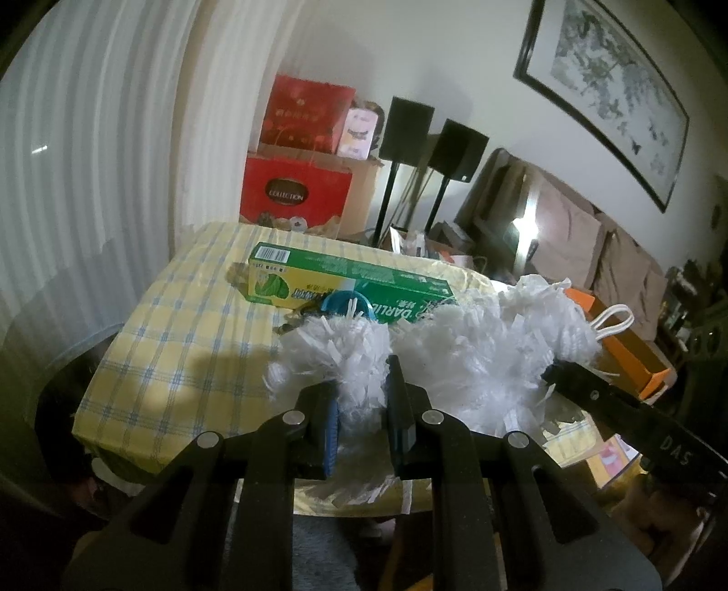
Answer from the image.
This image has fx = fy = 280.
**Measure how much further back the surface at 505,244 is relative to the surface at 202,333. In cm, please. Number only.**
60.7

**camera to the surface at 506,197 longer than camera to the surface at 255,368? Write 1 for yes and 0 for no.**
1

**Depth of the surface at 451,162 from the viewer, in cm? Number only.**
92.9

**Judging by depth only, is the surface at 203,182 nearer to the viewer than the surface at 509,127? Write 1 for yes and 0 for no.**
1

